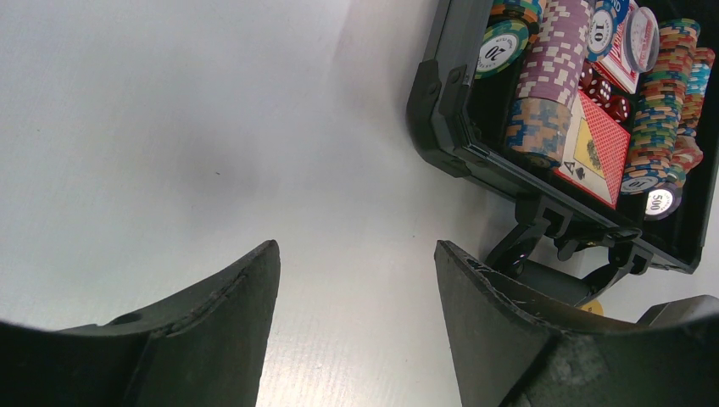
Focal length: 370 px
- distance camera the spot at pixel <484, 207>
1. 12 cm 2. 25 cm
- 2. 25 cm
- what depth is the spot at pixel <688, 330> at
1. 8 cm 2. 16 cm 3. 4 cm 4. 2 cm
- 3. 4 cm
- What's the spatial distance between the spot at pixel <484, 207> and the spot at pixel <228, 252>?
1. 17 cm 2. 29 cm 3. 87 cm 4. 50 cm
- 1. 17 cm
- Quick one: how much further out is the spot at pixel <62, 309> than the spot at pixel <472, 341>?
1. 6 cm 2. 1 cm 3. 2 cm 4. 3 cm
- 4. 3 cm
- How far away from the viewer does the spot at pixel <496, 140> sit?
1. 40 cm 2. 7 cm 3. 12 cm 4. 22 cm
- 4. 22 cm
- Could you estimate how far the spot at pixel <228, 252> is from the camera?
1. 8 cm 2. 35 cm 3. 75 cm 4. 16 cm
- 4. 16 cm
